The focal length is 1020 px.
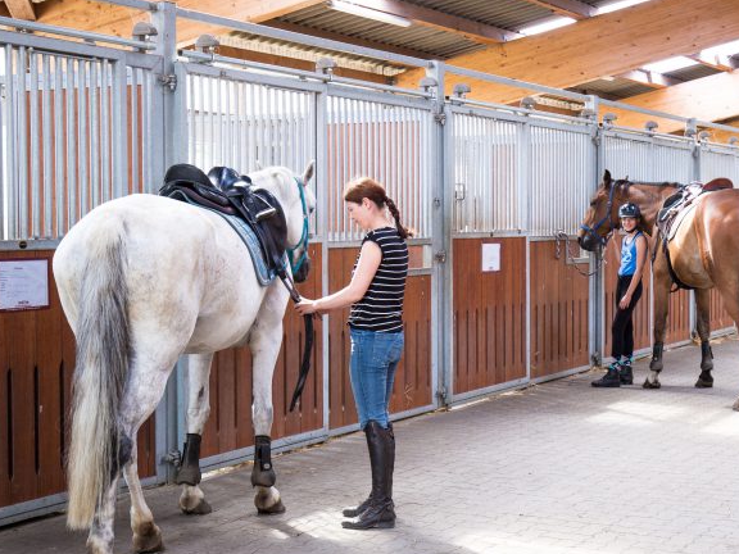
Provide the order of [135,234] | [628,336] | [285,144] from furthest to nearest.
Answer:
[628,336] > [285,144] > [135,234]

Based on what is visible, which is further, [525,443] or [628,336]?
[628,336]

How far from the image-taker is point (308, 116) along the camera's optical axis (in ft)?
21.3

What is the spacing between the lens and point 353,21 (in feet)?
48.1

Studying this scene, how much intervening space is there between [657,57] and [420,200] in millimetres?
8599

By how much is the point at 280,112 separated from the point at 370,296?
79.8 inches

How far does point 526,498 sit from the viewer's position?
5.23 meters

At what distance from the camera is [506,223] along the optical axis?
8589mm

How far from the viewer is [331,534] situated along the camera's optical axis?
4.71m

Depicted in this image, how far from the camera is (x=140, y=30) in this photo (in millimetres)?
5469

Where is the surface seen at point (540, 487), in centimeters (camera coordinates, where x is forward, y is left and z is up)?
(543, -91, -112)

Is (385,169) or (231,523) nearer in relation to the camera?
(231,523)

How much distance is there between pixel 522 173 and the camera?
8.75m

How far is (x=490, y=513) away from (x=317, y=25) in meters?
10.8

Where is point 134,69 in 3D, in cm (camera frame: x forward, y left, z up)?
(549, 124, 110)

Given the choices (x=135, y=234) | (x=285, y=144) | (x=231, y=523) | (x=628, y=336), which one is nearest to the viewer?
(x=135, y=234)

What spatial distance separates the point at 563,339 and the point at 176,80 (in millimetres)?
5031

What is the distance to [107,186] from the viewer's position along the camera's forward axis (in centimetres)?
534

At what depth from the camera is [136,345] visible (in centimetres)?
410

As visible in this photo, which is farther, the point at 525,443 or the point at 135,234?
the point at 525,443

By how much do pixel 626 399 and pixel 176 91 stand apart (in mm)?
4537

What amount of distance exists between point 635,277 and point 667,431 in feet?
6.64

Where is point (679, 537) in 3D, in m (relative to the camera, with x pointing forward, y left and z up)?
(4.51, -1.38, -1.17)
